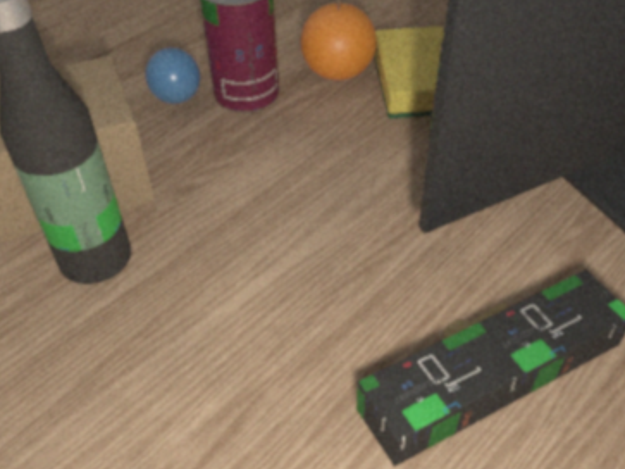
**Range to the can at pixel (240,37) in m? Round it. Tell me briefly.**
Close to 0.65m.

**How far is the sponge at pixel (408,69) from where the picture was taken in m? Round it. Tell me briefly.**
The sponge at pixel (408,69) sits about 0.71m away.

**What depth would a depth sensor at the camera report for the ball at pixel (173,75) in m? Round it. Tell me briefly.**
Its depth is about 0.69m.

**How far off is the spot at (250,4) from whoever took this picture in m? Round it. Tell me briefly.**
Close to 0.63m.

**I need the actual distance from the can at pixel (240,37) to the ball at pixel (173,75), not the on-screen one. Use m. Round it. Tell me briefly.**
I'd say 0.08m.

